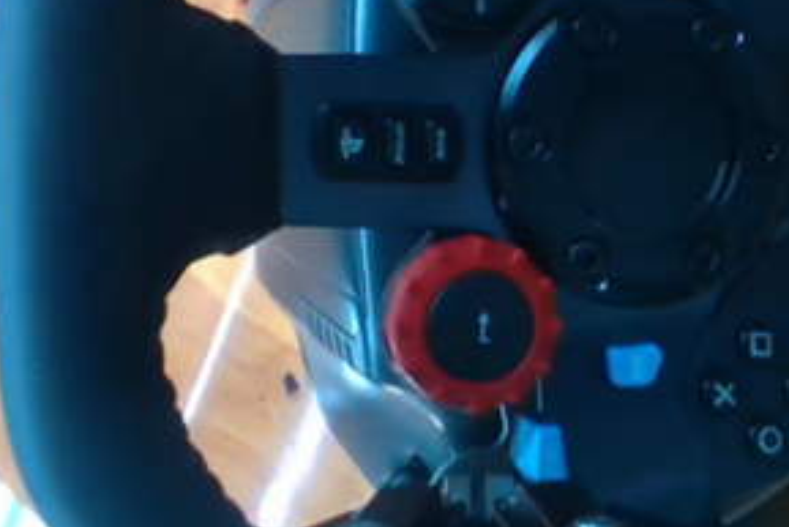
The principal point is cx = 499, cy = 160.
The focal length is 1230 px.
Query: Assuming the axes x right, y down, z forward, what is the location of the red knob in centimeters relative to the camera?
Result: (-0.6, 3.3, 25.3)
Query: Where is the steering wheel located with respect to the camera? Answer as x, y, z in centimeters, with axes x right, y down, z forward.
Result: (-6.3, -0.1, 22.2)
